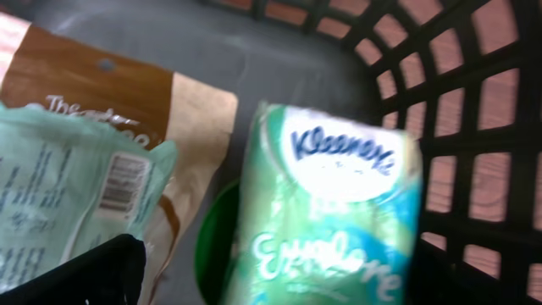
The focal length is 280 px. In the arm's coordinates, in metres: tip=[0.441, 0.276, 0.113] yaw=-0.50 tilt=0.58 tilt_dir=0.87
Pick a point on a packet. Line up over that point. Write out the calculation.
Packet: pixel (332, 178)
Spot straight below the gripper: (269, 250)
Error right in the image ≈ 0.014 m
Error up in the image ≈ 0.024 m
Image right, in the arm's axes = (cos(yaw), sin(yaw)) = (cos(-0.50), sin(-0.50)) = (0.878, -0.479)
Image up, in the arm's axes = (-sin(yaw), cos(yaw)) = (0.479, 0.878)
Move = error right · image right + error up · image up = 0.014 · (0.878, -0.479) + 0.024 · (0.479, 0.878) = (0.024, 0.014) m
Goal = tip + move = (0.441, 0.276) + (0.024, 0.014) = (0.465, 0.290) m
Length of the move = √(0.024² + 0.014²) = 0.028 m
Lined up already (within 0.02 m)? 0.028 ≥ 0.02, so no
